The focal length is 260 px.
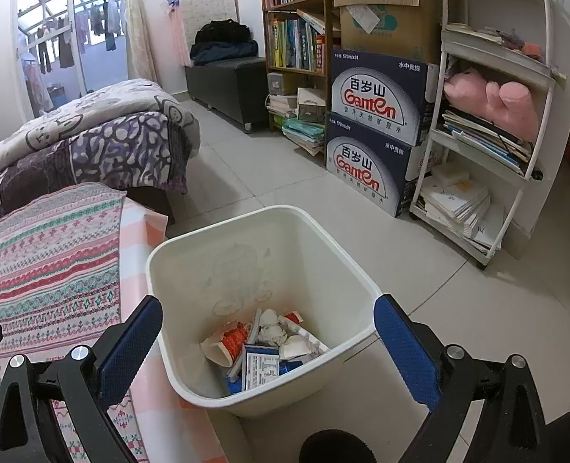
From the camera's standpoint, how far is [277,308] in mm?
477

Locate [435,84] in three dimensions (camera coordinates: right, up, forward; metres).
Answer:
(0.393, 0.370, 0.511)

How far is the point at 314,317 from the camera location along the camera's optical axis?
0.424 meters

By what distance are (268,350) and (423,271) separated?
1.491 ft

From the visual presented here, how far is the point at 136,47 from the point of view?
1.631 meters

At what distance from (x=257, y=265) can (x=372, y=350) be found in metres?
0.298

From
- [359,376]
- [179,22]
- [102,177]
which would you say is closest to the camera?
[359,376]

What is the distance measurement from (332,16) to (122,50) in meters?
2.295

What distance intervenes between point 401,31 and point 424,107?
0.219 meters

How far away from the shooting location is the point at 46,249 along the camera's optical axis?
30.2cm

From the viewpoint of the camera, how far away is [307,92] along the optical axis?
38.57 inches

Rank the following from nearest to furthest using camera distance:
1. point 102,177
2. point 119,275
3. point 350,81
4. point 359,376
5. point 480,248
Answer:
point 119,275
point 359,376
point 102,177
point 480,248
point 350,81

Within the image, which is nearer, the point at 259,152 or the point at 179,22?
the point at 259,152

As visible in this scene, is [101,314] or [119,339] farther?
[101,314]

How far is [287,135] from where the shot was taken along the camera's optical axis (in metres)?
1.085

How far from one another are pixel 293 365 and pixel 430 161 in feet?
2.207

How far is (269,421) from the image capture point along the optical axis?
0.368 meters

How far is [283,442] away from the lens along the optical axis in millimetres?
339

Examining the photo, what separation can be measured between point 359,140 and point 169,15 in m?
2.291

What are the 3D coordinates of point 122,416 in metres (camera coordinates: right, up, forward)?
(-0.138, -0.163, 0.151)

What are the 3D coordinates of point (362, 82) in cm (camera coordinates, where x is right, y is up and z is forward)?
(24.2, 44.7, 67.5)

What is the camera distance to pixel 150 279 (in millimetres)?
270

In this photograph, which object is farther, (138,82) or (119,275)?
(138,82)
